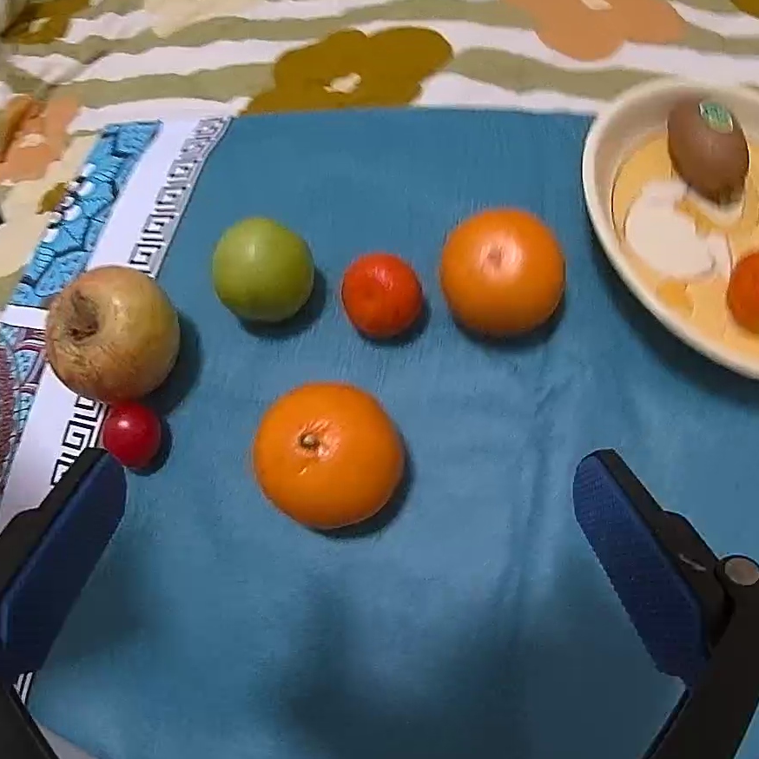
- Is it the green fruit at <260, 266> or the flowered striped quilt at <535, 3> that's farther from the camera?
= flowered striped quilt
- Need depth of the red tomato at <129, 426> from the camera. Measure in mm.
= 241
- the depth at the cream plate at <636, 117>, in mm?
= 267
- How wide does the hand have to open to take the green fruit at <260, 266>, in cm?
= 5.2
